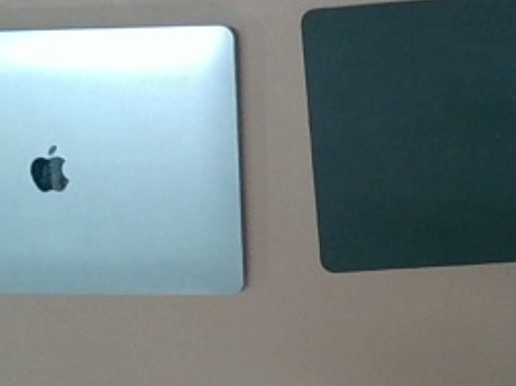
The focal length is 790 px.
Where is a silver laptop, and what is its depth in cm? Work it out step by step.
Location: (39, 160)
Endpoints: (44, 30), (51, 291)
Size in pixels = √((51 - 44)² + (291 - 30)²) = 261 px
Actual size ≈ 21.0 cm
Depth = focal length · actual size / size in pixels = 790 · 21.0 / 261 = 63.6 cm
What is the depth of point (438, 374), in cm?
63.8
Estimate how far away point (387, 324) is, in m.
0.634
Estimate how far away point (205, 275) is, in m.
0.627
